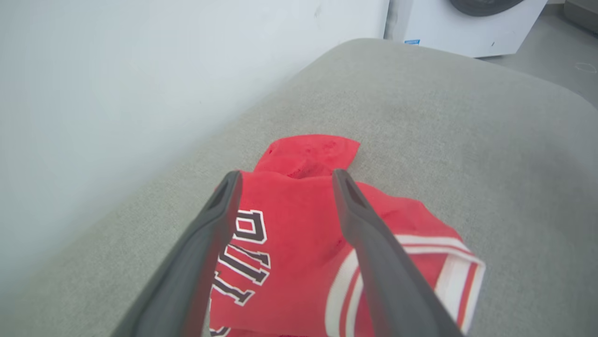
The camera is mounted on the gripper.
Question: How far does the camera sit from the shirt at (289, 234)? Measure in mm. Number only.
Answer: 181

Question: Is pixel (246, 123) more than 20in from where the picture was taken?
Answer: no

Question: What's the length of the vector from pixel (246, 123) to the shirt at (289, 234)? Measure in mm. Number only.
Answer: 257

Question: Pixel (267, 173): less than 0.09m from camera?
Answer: no

